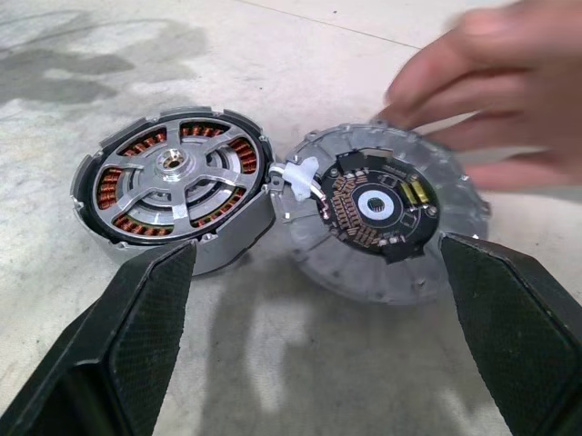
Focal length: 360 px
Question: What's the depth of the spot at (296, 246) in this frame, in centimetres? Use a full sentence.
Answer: The camera's distance to the spot at (296, 246) comes out to 13.6 cm.

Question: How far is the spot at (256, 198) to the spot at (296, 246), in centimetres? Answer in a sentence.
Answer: The Euclidean distance from the spot at (256, 198) to the spot at (296, 246) measures 3.1 cm.

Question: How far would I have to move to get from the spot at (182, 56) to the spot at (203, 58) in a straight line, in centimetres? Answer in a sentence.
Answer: A straight line from the spot at (182, 56) to the spot at (203, 58) would be 2.0 cm long.

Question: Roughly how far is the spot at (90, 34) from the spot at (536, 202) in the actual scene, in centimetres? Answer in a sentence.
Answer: The spot at (90, 34) and the spot at (536, 202) are 39.0 cm apart.

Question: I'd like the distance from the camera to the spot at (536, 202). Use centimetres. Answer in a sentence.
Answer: From the lens, the spot at (536, 202) is about 19.5 cm away.

